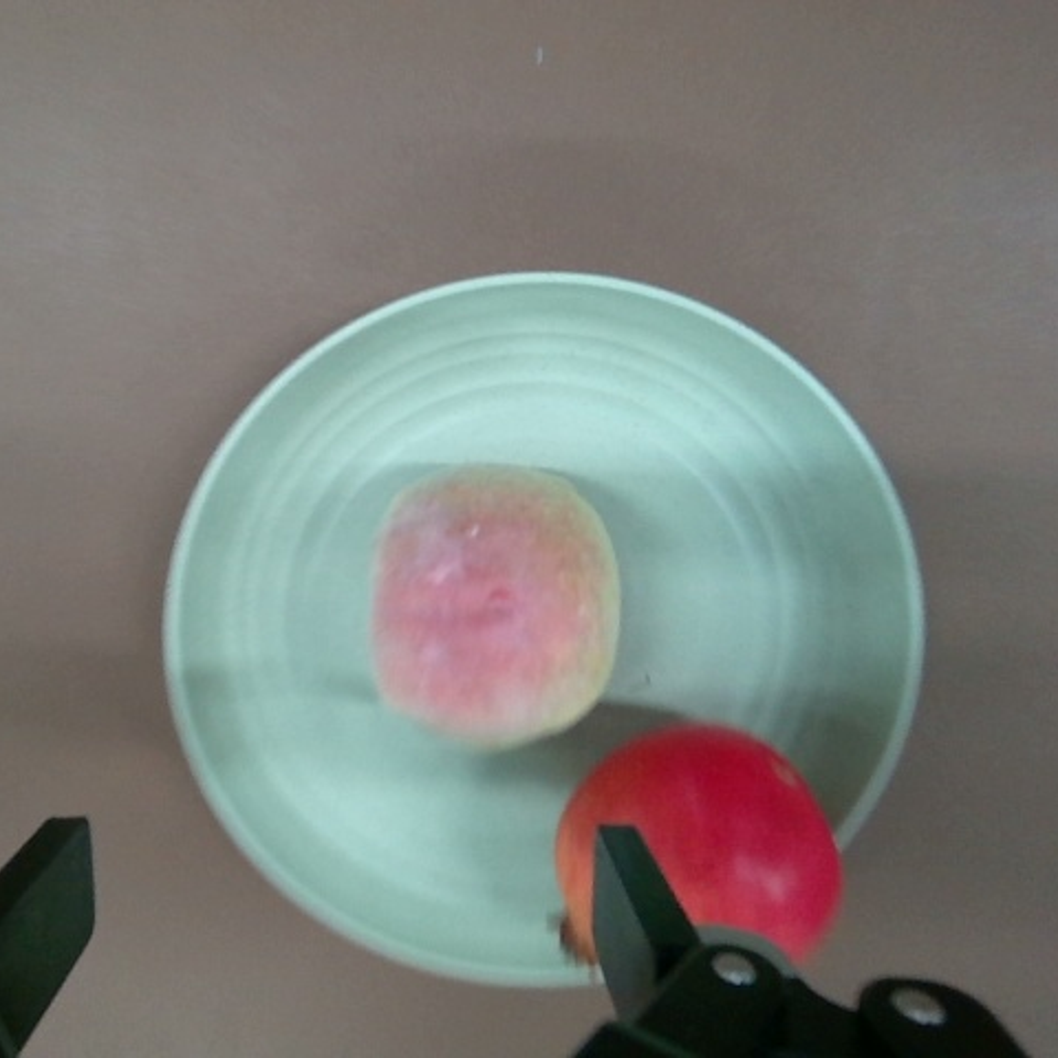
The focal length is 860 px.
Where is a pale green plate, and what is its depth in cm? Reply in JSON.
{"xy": [732, 486], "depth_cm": 26.2}
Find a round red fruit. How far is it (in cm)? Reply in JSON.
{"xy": [699, 851], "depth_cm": 21.4}
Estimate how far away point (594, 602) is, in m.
0.216
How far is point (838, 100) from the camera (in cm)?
24.5
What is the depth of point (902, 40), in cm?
24.1
